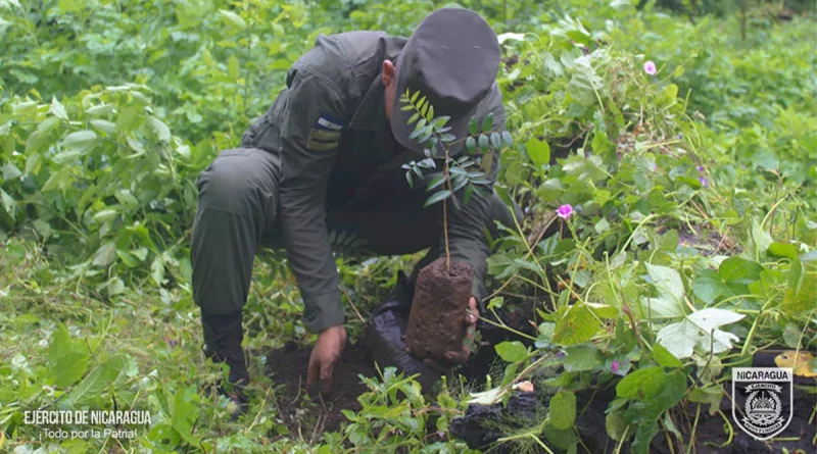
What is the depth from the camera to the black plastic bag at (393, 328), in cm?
264.8
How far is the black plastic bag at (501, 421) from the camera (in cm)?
201.8
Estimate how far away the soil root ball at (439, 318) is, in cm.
240.6
